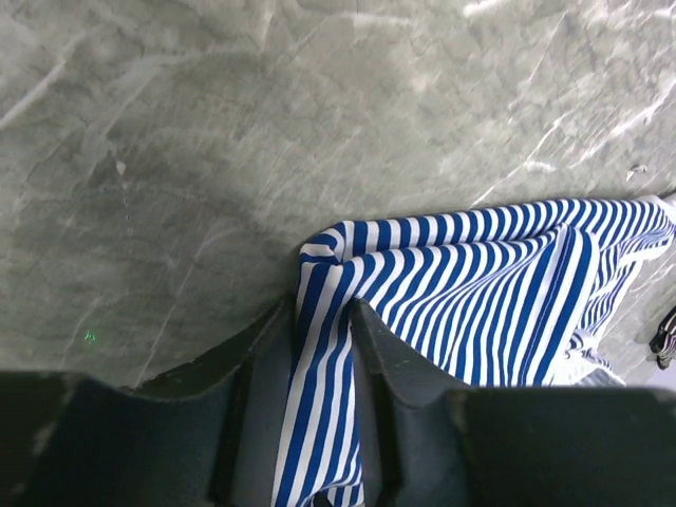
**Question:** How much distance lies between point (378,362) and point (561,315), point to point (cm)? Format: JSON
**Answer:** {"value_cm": 18.0}

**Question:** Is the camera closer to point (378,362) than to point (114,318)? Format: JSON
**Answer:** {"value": true}

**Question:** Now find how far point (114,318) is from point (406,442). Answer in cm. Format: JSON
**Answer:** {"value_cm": 10.0}

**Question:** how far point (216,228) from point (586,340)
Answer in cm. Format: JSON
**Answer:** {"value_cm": 27.3}

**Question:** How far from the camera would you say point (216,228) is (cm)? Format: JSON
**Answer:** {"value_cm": 12.2}

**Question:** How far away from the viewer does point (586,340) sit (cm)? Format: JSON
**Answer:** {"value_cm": 28.4}

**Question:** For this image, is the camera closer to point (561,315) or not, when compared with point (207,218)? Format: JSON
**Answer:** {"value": false}

